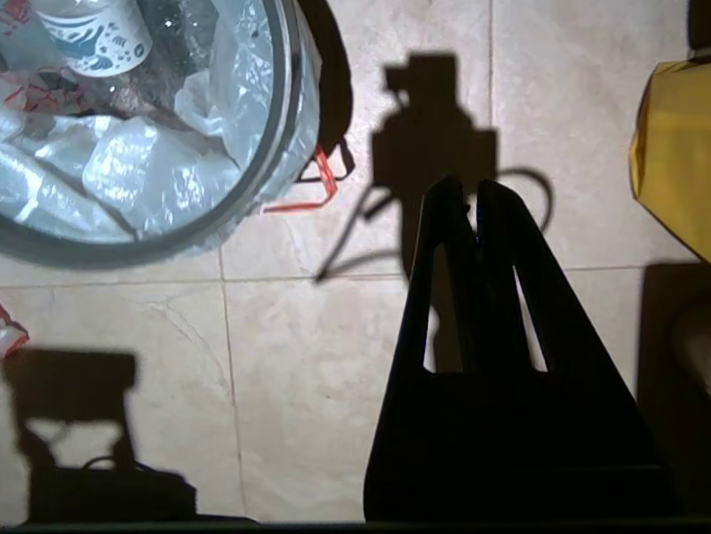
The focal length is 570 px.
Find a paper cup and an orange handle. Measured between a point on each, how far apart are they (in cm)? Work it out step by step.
Paper cup: at (91, 20), depth ≈ 39.2 cm
Orange handle: at (332, 184), depth ≈ 62.6 cm
Offset in the image plane ≈ 16.3 cm
Depth offset = 62.6 - 39.2 = 23.4 cm
Distance = √(offset in the image plane² + depth offset²) = √(16.3² + 23.4²) = 28.5 cm
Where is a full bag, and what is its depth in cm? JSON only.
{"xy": [129, 164], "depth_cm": 38.3}
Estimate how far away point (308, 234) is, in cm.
63.7
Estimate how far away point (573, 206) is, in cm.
64.2
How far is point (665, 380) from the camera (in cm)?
69.0
